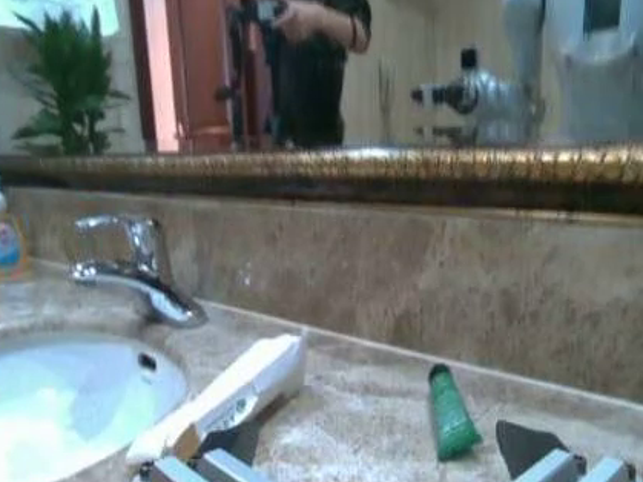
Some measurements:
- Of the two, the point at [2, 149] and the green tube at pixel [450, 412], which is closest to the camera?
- the green tube at pixel [450, 412]
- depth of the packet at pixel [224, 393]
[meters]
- roughly 0.428 meters
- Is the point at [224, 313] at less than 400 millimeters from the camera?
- no
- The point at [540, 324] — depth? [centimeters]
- roughly 47.9 centimeters
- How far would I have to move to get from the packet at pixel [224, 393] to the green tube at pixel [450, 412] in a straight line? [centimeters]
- roughly 19.3 centimeters
